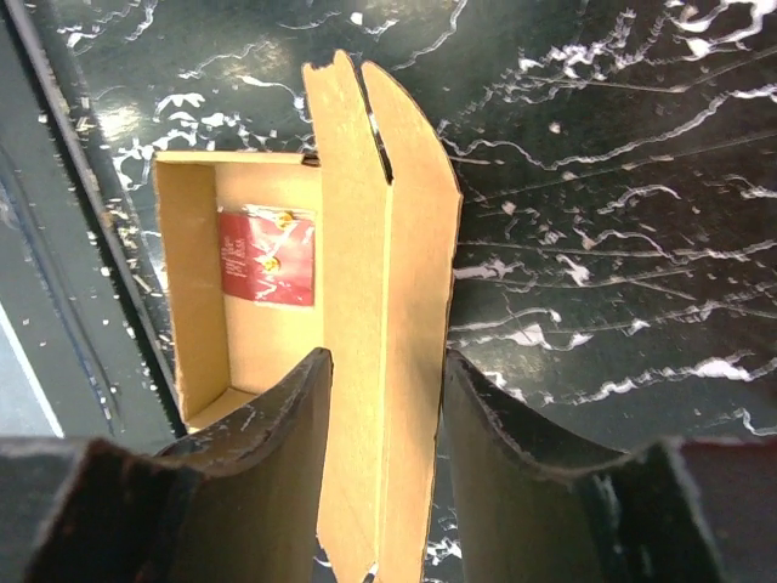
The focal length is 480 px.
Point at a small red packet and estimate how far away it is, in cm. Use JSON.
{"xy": [268, 243], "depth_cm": 31.7}
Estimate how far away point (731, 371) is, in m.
0.273
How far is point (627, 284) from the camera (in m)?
0.272
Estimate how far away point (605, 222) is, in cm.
26.5
